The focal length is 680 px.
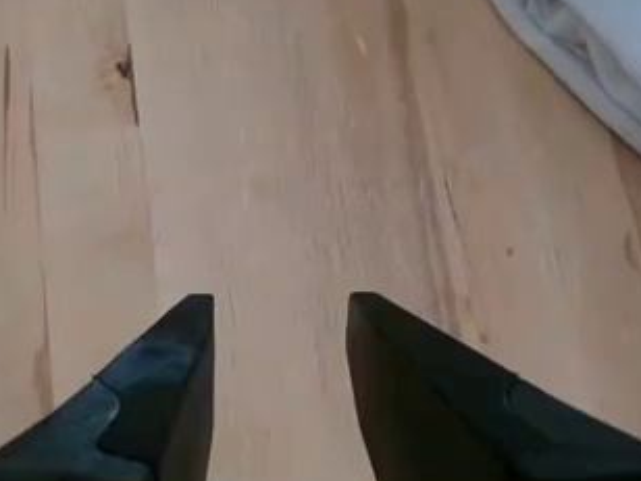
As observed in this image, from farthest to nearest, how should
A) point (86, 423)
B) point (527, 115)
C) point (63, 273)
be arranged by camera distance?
point (527, 115)
point (63, 273)
point (86, 423)

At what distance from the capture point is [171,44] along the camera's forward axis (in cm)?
29.4

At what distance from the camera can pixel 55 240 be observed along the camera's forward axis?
0.260m

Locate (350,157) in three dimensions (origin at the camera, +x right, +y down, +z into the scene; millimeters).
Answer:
(12, -37, 304)

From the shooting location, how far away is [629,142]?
1.107 feet

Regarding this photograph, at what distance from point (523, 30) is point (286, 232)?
0.504ft

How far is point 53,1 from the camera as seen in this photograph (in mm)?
283

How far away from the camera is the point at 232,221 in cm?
28.2

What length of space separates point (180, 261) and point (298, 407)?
0.075 metres

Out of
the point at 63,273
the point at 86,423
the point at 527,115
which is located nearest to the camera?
the point at 86,423

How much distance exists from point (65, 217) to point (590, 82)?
245mm

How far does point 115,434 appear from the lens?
6.1cm

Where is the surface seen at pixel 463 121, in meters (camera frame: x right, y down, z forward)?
(0.064, -0.055, 0.323)

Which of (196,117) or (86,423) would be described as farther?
(196,117)

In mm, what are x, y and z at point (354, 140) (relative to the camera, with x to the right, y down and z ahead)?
(14, -45, 306)

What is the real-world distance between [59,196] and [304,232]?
103mm

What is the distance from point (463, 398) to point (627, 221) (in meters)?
0.289

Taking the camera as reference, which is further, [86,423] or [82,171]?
[82,171]

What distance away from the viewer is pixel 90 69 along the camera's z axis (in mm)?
281

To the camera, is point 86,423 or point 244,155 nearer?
point 86,423

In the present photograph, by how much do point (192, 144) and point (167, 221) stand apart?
1.42 inches

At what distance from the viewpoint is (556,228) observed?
1.061 feet

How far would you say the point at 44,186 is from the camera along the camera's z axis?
264mm
